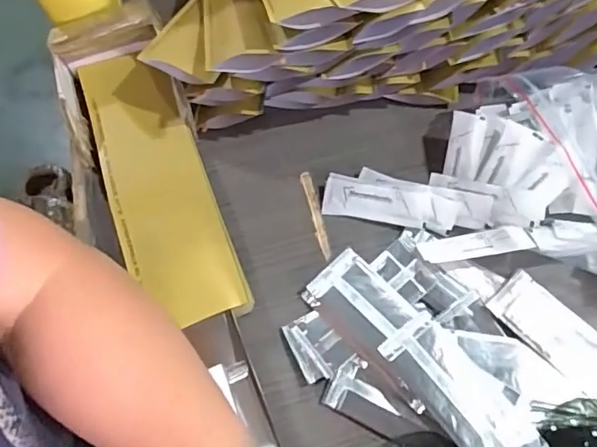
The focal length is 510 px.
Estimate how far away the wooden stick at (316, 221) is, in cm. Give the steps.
Opposite edges: (305, 172), (329, 260)
Real size: about 8.2 cm
Size in pixels = sqrt((329 - 305)^2 + (260 - 172)^2) = 91 px
Depth = focal length * real size / size in pixels = 510 * 8.2 / 91 = 46.0 cm
